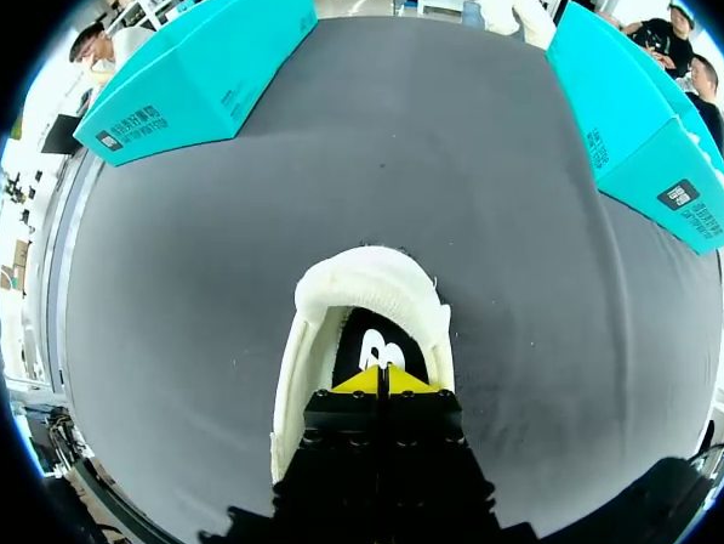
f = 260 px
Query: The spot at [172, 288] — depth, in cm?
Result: 20.8 centimeters.
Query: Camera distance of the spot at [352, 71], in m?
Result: 0.237 meters.
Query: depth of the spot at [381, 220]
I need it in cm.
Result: 19.4 centimeters.
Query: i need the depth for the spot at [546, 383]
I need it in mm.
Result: 152 millimeters.
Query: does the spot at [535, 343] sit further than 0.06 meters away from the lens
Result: Yes.
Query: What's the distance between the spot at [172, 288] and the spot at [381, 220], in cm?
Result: 21.7 centimeters.
